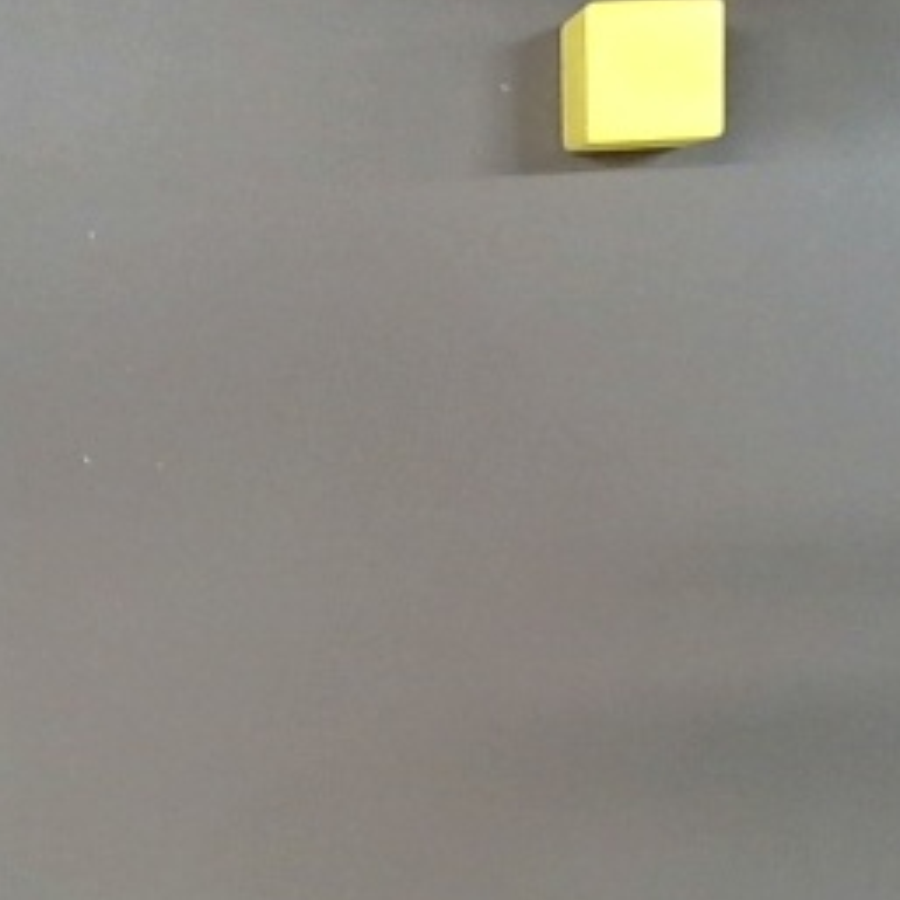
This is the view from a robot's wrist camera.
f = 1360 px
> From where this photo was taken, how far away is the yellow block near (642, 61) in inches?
19.1 inches.
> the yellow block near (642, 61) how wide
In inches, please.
roughly 2.3 inches
